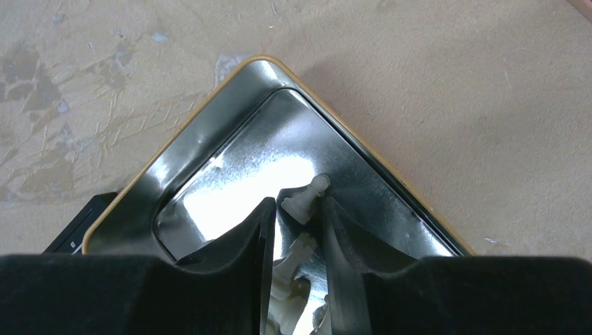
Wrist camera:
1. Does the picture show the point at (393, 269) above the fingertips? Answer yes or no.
No.
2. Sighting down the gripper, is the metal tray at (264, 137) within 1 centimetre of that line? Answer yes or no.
No.
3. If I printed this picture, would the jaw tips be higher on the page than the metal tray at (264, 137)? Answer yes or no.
No.
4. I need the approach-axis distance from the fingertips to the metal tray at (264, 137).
Approximately 31 millimetres.
